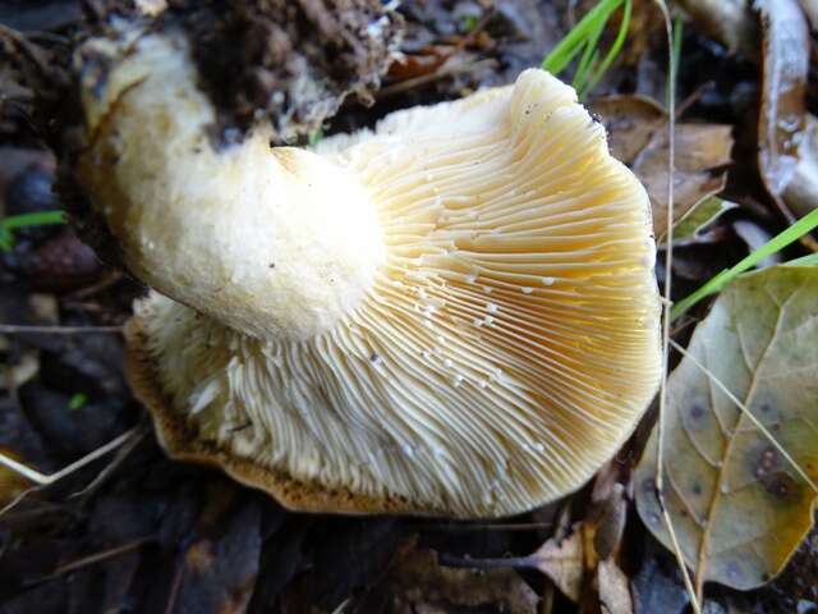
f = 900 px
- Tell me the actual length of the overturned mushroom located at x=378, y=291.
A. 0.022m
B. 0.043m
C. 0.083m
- C.
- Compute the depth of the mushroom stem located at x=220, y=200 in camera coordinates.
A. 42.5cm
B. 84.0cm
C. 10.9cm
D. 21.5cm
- C.
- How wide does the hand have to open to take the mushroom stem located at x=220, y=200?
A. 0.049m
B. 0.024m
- B.
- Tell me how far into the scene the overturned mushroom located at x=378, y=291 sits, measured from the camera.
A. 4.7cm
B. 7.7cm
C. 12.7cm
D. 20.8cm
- C.
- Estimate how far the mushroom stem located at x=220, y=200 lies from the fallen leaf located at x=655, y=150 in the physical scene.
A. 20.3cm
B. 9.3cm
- B.
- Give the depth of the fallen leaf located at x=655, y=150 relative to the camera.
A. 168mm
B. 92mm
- A.
